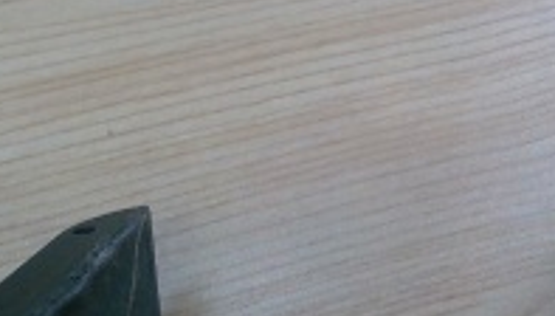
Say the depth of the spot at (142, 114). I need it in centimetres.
12.6 centimetres, roughly.

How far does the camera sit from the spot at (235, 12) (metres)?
0.138 metres, roughly.

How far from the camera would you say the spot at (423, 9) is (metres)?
0.134 metres, roughly.

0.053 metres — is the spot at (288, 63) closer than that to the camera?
No.

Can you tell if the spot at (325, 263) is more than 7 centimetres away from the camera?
Yes.

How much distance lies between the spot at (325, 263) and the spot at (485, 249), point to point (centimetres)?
I'd say 2.8 centimetres.

